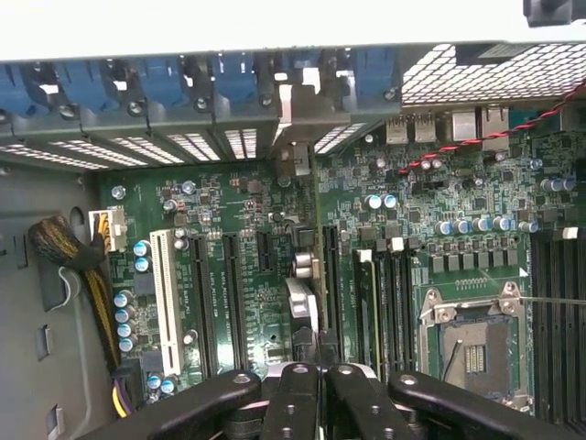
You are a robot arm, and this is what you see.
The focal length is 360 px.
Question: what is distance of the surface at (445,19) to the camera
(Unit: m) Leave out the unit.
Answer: 0.078

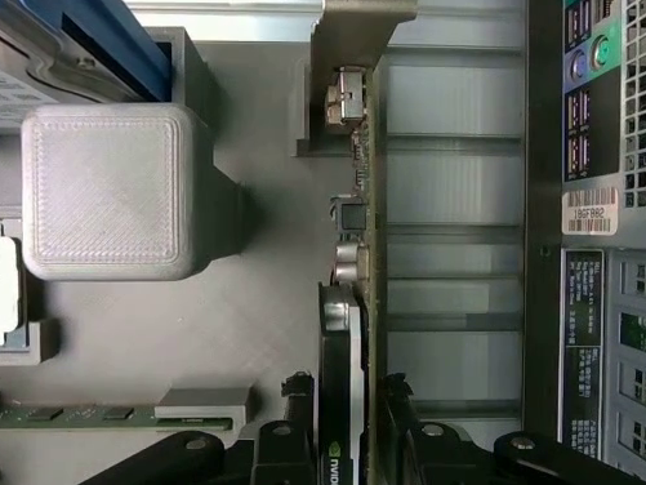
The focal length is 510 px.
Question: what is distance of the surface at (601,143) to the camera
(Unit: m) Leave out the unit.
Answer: 0.186

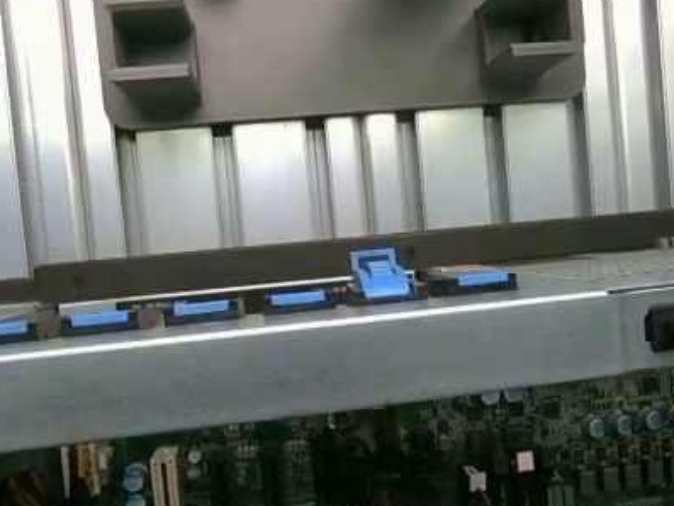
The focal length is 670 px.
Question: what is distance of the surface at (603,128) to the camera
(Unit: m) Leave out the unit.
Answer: 0.304

